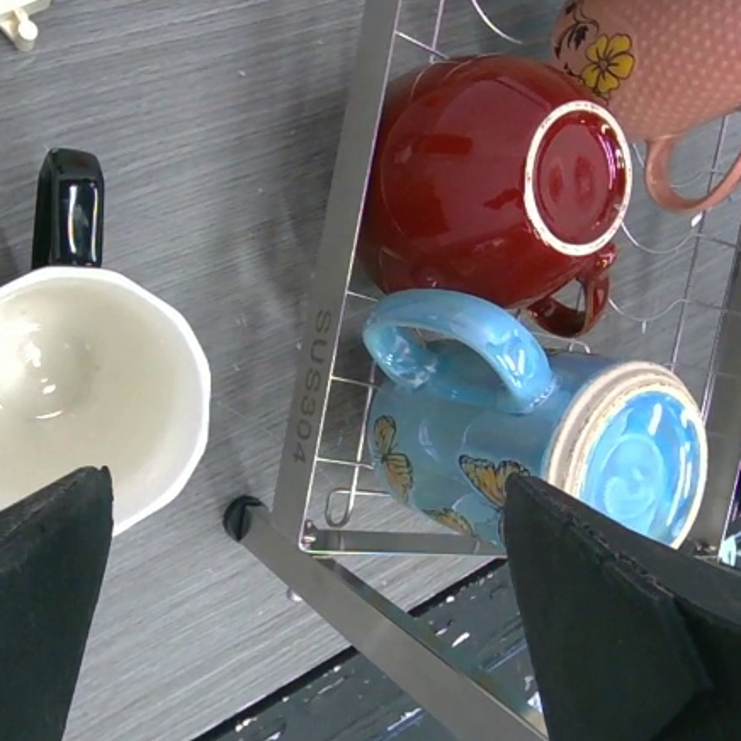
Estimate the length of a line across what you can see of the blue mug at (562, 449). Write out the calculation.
True size ≈ 13.3 cm
Edges: (385, 383), (700, 501)
Apparent size = sqrt((700 - 385)^2 + (501 - 383)^2) = 336 px
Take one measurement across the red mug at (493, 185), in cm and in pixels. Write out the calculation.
True size ≈ 9.8 cm
Edges: (375, 159), (622, 214)
Apparent size = sqrt((622 - 375)^2 + (214 - 159)^2) = 253 px
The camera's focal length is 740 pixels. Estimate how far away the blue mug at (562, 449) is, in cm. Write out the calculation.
Depth = focal length * true size / apparent size = 740 * 13.3 / 336 = 29.3 cm
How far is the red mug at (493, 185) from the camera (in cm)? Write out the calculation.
Depth = focal length * true size / apparent size = 740 * 9.8 / 253 = 28.7 cm
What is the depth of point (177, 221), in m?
0.336
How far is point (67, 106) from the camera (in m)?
0.307
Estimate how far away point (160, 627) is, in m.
0.362
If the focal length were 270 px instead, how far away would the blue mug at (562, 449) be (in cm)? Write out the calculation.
Depth = focal length * true size / apparent size = 270 * 13.3 / 336 = 10.7 cm
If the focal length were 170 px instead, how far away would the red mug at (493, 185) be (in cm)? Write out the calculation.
Depth = focal length * true size / apparent size = 170 * 9.8 / 253 = 6.6 cm
